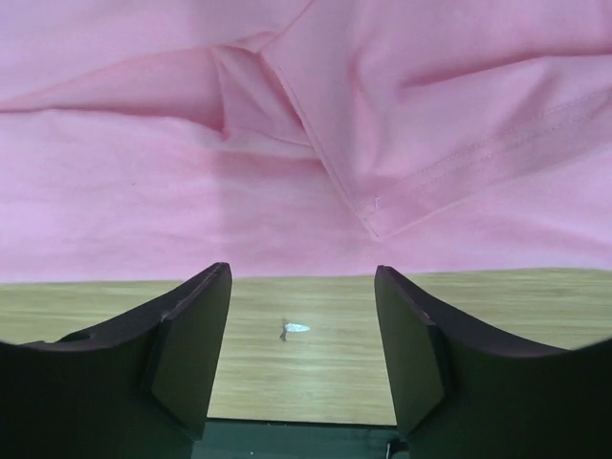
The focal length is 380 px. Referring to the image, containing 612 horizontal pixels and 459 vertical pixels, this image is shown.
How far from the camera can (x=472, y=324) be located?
87mm

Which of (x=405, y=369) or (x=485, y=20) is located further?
(x=485, y=20)

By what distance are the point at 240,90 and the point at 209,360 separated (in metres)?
0.12

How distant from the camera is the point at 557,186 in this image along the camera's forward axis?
18.6 cm

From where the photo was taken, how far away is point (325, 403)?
0.27 meters

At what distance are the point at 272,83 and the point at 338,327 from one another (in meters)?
0.15

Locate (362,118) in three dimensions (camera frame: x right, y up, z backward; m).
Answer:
(0.026, 0.052, -0.176)

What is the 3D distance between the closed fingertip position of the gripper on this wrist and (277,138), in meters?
0.07

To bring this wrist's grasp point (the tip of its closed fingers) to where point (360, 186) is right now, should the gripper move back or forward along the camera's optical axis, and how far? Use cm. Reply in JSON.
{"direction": "forward", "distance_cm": 4.3}

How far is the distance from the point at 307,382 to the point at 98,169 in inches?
7.49

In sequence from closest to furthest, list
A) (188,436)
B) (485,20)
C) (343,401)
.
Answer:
(188,436), (485,20), (343,401)

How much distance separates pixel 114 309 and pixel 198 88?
0.15 meters

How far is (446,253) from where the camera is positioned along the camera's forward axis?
0.681 feet

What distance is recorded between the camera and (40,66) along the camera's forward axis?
6.77 inches

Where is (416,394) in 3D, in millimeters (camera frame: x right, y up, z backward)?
(28, -43, -96)

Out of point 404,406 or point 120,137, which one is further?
point 120,137

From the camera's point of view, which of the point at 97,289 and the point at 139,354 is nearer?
the point at 139,354

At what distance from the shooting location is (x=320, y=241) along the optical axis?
20.9 centimetres

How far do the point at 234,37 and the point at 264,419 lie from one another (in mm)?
259

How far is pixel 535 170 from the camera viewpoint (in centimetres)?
18.3

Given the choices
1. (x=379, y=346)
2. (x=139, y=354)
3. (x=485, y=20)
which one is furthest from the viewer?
(x=379, y=346)

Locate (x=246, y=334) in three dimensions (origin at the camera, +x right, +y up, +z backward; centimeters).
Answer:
(-4.0, -6.9, -24.5)

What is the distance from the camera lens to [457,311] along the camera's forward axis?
3.82 inches

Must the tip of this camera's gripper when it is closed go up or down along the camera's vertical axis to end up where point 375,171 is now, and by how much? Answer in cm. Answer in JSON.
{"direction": "up", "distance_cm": 4.7}

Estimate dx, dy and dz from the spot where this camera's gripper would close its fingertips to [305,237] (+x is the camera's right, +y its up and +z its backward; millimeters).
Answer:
(2, 13, -59)

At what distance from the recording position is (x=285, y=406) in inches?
10.90

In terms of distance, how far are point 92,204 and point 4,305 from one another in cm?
11.2
